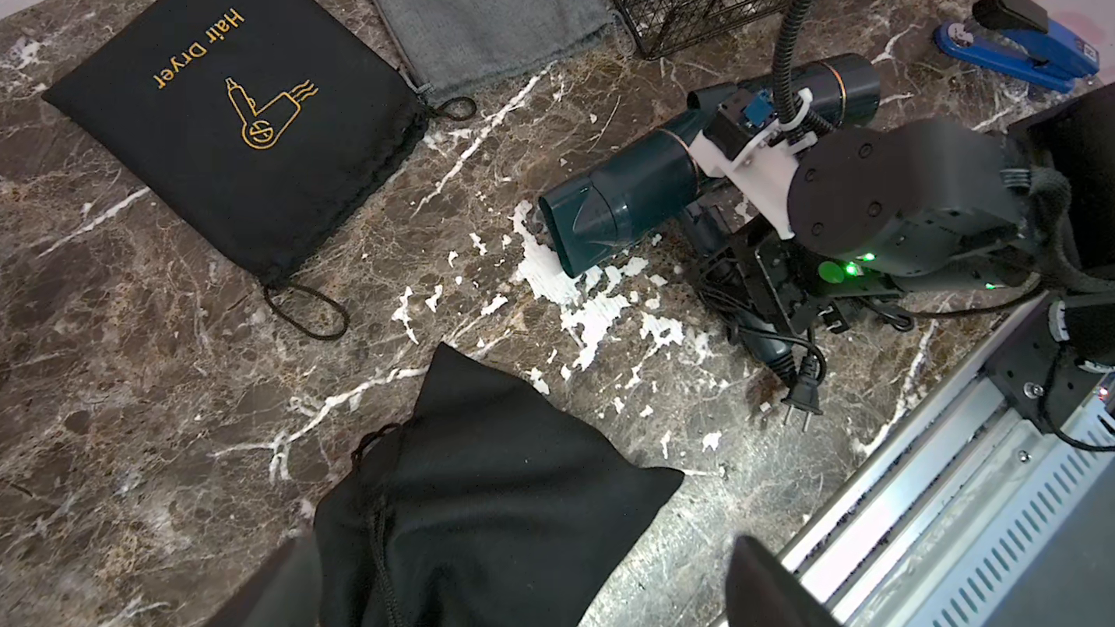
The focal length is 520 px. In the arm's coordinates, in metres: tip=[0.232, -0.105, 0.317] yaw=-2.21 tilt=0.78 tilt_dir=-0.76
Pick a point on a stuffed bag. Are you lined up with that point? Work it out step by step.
Stuffed bag: pixel (484, 486)
Going straight down, the gripper lands at: (471, 476)
Error right in the picture: about 0.009 m
Error up in the picture: about -0.005 m
Picture right, in the arm's axes = (cos(yaw), sin(yaw)) = (cos(-2.21), sin(-2.21)) = (-0.597, -0.803)
Picture up, in the arm's axes = (-sin(yaw), cos(yaw)) = (0.803, -0.597)
Move = error right * picture right + error up * picture up = 0.009 * (-0.597, -0.803) + (-0.005) * (0.803, -0.597) = (-0.009, -0.004) m
Target = tip + move = (0.232, -0.105) + (-0.009, -0.004) = (0.223, -0.109) m
Length of the move = sqrt((-0.009)^2 + (-0.004)^2) = 0.010 m
Lined up (within 0.02 m)? 0.010 < 0.02, so yes
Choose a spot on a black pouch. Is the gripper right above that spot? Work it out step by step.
Black pouch: pixel (242, 123)
Going straight down, the gripper lands at: (471, 476)
Error right in the picture: about -0.193 m
Error up in the picture: about 0.254 m
Picture right, in the arm's axes = (cos(yaw), sin(yaw)) = (cos(-2.21), sin(-2.21)) = (-0.597, -0.803)
Picture up, in the arm's axes = (-sin(yaw), cos(yaw)) = (0.803, -0.597)
Move = error right * picture right + error up * picture up = -0.193 * (-0.597, -0.803) + 0.254 * (0.803, -0.597) = (0.319, 0.003) m
Target = tip + move = (0.232, -0.105) + (0.319, 0.003) = (0.551, -0.102) m
Length of the move = sqrt(0.319^2 + 0.003^2) = 0.319 m
Lined up (within 0.02 m)? 0.319 >= 0.02, so no
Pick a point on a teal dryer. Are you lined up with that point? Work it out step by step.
Teal dryer: pixel (629, 194)
Going straight down, the gripper lands at: (471, 476)
Error right in the picture: about 0.114 m
Error up in the picture: about 0.185 m
Picture right, in the arm's axes = (cos(yaw), sin(yaw)) = (cos(-2.21), sin(-2.21)) = (-0.597, -0.803)
Picture up, in the arm's axes = (-sin(yaw), cos(yaw)) = (0.803, -0.597)
Move = error right * picture right + error up * picture up = 0.114 * (-0.597, -0.803) + 0.185 * (0.803, -0.597) = (0.080, -0.202) m
Target = tip + move = (0.232, -0.105) + (0.080, -0.202) = (0.312, -0.307) m
Length of the move = sqrt(0.080^2 + (-0.202)^2) = 0.217 m
Lined up (within 0.02 m)? 0.217 >= 0.02, so no
